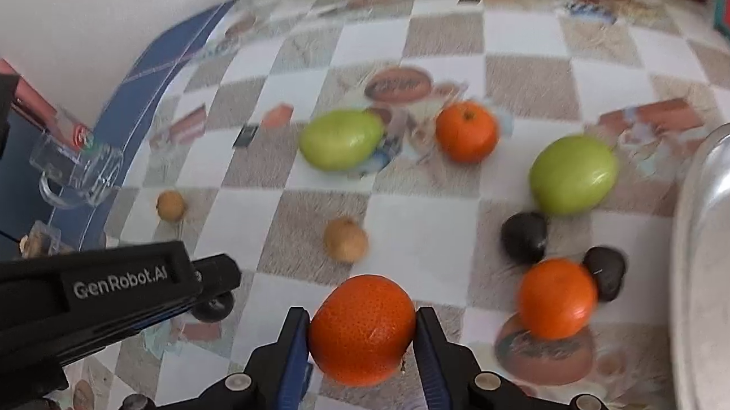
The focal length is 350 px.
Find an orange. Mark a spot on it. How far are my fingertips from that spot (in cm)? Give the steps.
Where the fingertips would meet: at (360, 323), depth ≈ 12.9 cm
Orange: at (360, 333), depth ≈ 10.6 cm
Forward = object depth - fingertip depth = 10.6 - 12.9 = -2.3 cm
Right of the fingertips ≈ 0.0 cm
Down from the fingertips ≈ -0.3 cm
Distance = √(forward² + right² + down²) = √((-2.3)² + 0.0² + (-0.3)²) = 2.3 cm
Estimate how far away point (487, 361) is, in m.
0.152
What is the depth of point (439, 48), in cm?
24.5
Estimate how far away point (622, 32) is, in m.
0.191
